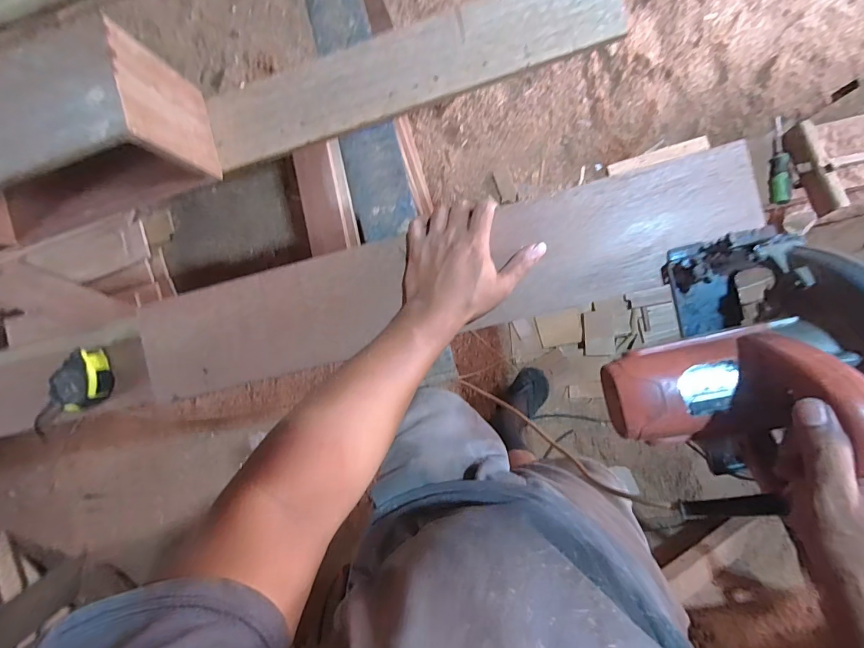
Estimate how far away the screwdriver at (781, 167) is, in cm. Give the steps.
Edges: (775, 117), (781, 206)
Physical size parallel to the image plane ≈ 19.6 cm
Apparent size = √((781 − 775)² + (206 − 117)²) = 89 px
Focal length ≈ 400 px
Distance from the camera = focal length × physical size ÷ apparent size = 400 × 19.6 ÷ 89 = 88.1 cm
